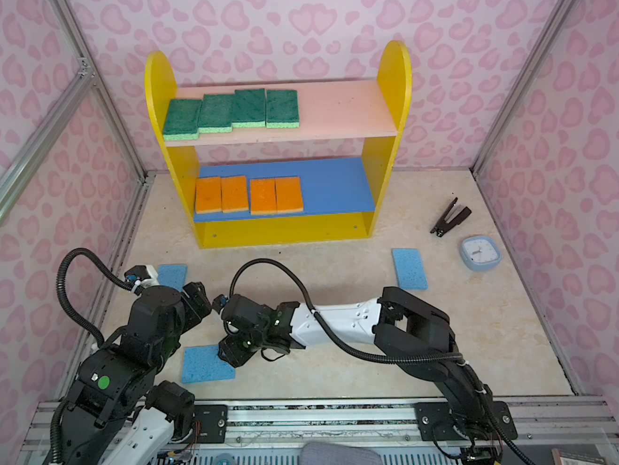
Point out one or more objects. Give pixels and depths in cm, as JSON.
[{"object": "orange sponge beside shelf", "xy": [289, 197], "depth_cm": 95.0}, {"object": "left aluminium frame beam", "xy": [65, 106], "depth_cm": 82.6}, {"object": "black clip tool", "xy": [443, 225], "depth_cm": 105.0}, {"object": "yellow shelf with coloured boards", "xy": [315, 158], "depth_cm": 121.8}]
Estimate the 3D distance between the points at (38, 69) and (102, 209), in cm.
41.3
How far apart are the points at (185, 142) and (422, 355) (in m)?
0.572
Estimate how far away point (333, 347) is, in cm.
85.9
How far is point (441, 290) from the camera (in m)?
0.955
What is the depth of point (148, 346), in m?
0.489
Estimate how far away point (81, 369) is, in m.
0.471
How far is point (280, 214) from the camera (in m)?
0.933
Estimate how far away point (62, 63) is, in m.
0.874
